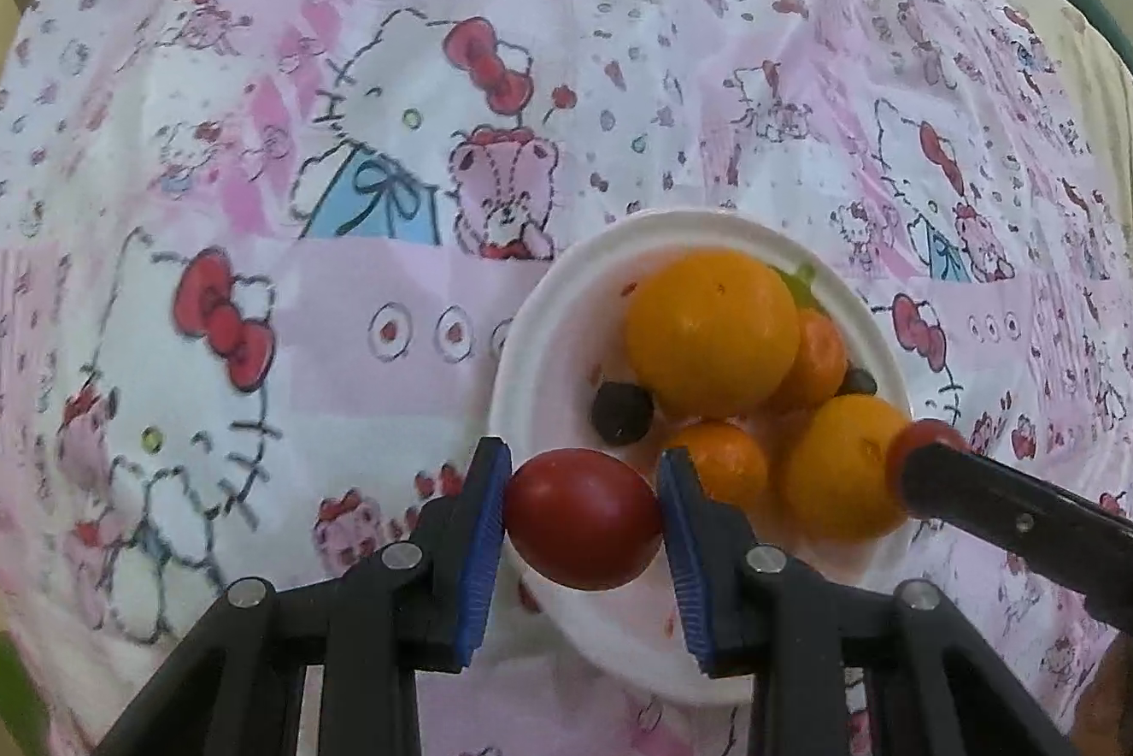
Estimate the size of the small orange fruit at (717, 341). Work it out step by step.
Actual span ≈ 5.8 cm
Opposite edges: (672, 263), (755, 406)
Apparent span = √((755 − 672)² + (406 − 263)²) = 165 px
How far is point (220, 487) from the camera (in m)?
0.127
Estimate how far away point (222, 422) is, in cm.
13.2
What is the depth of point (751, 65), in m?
0.270
